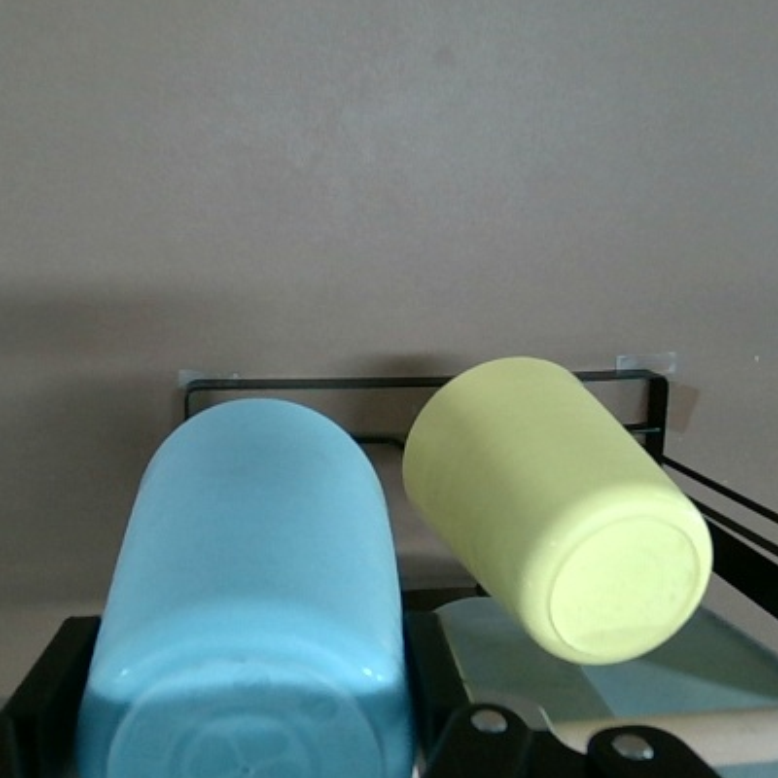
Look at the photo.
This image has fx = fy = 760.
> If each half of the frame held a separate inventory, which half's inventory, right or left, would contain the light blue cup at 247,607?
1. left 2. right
1.
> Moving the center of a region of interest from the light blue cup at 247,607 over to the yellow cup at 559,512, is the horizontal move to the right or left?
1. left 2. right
2.
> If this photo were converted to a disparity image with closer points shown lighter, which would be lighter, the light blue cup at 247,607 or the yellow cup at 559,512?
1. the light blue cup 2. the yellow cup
1.
